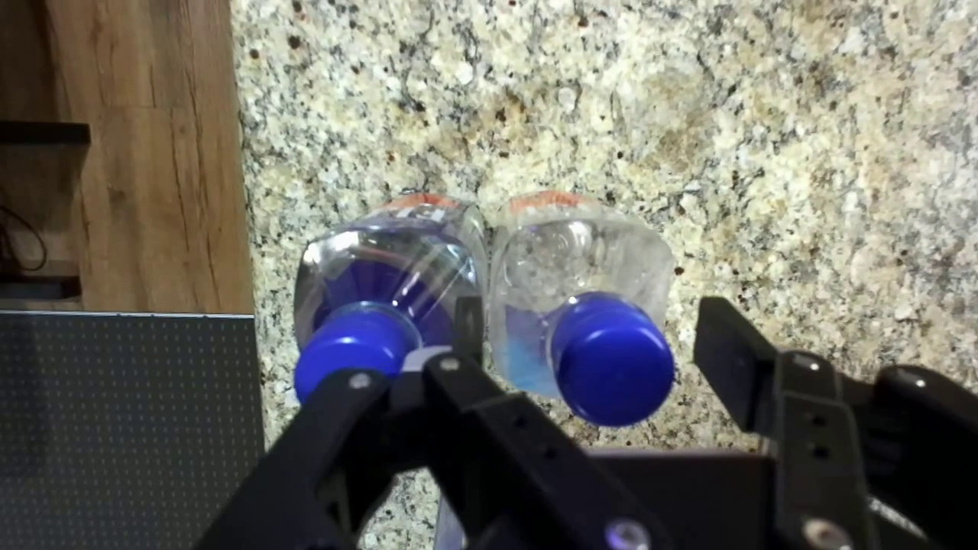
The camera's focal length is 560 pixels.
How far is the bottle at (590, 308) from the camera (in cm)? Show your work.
Real size ≈ 5.6 cm
Endpoints: (489, 308), (665, 308)
Size in the image = 665 - 489 = 176 px
Depth = focal length * real size / size in the image = 560 * 5.6 / 176 = 17.8 cm
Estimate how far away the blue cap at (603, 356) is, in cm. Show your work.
Real size ≈ 3.4 cm
Endpoints: (564, 310), (652, 412)
Size in the image = sqrt((652 - 564)^2 + (412 - 310)^2) = 135 px
Depth = focal length * real size / size in the image = 560 * 3.4 / 135 = 14.1 cm
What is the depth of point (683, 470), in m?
0.09
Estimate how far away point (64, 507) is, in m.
1.33
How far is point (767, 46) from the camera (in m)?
0.29
